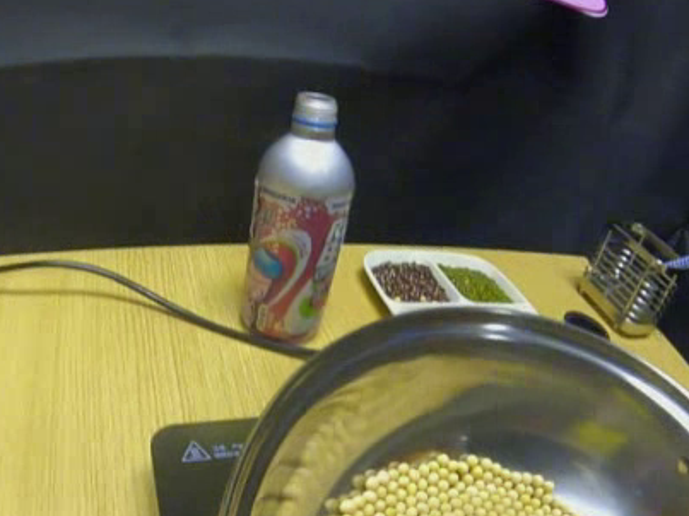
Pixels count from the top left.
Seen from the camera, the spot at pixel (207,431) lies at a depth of 23.0 cm.
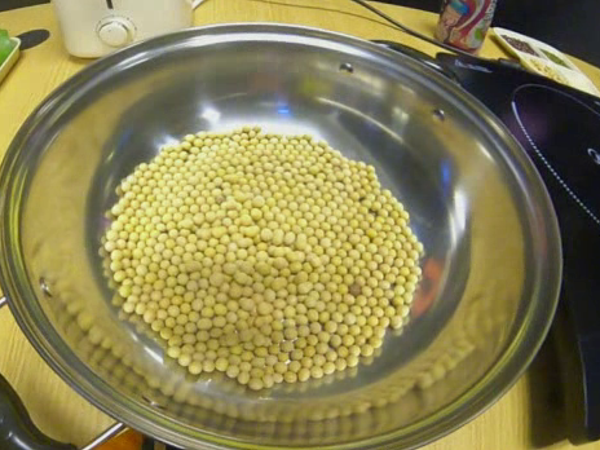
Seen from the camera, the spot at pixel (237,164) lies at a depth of 24.1 cm.
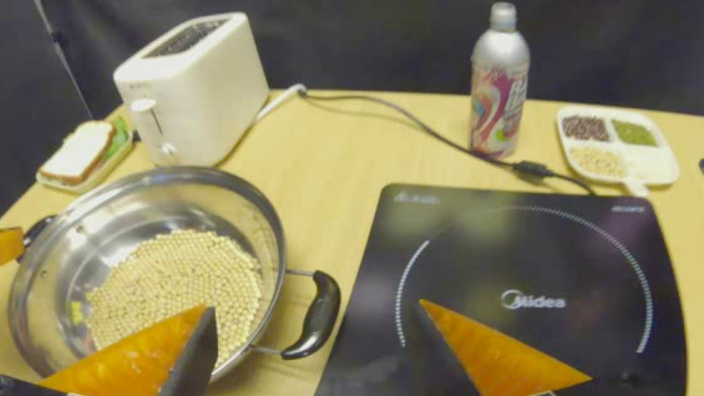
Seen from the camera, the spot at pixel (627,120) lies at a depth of 45.2 cm.
